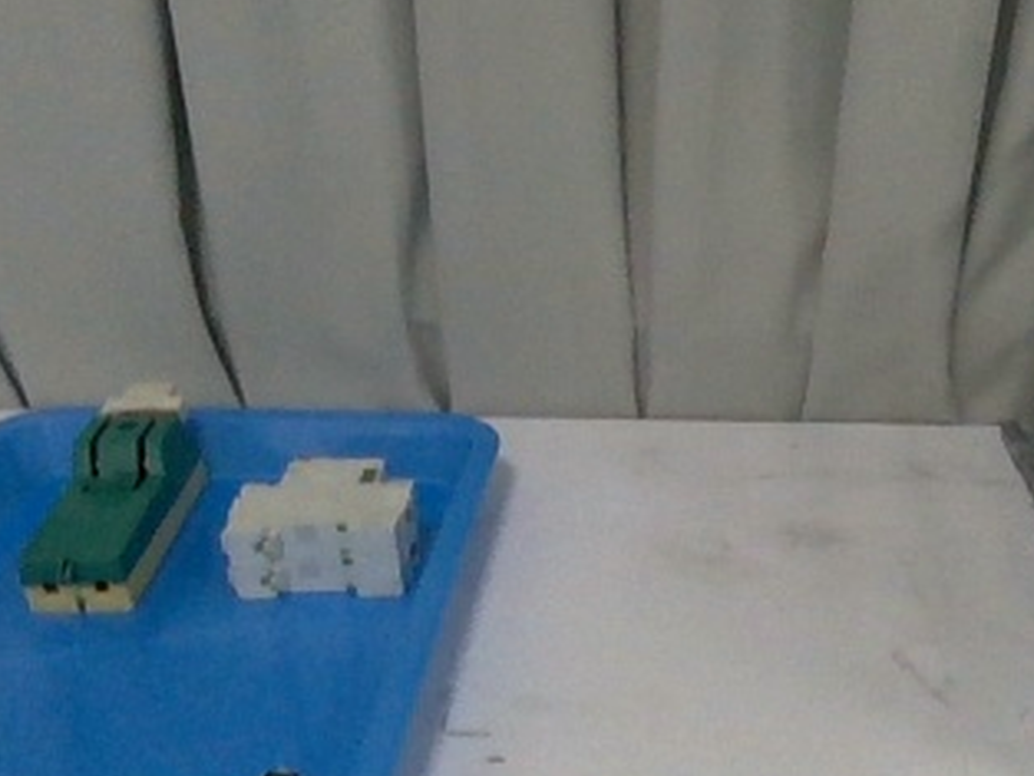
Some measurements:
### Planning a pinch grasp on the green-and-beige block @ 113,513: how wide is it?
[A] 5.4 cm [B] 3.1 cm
[A] 5.4 cm

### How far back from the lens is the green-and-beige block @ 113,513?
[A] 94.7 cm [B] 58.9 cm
[B] 58.9 cm

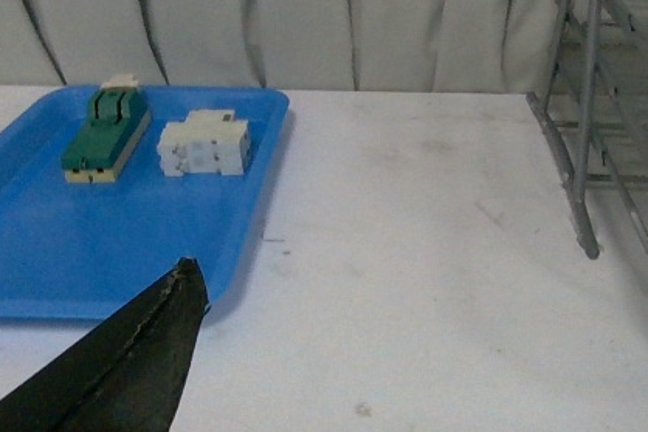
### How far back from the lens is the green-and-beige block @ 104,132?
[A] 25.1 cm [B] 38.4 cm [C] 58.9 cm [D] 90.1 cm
[C] 58.9 cm

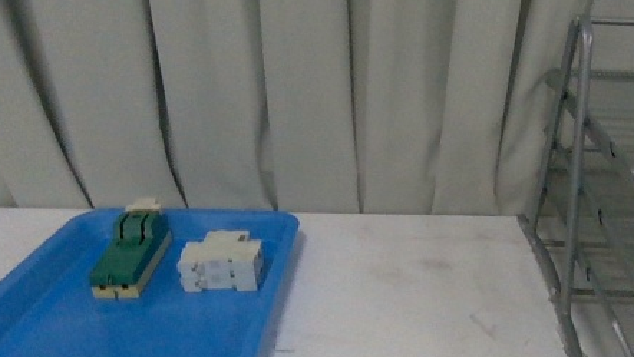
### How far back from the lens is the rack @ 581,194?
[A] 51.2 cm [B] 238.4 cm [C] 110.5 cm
[A] 51.2 cm

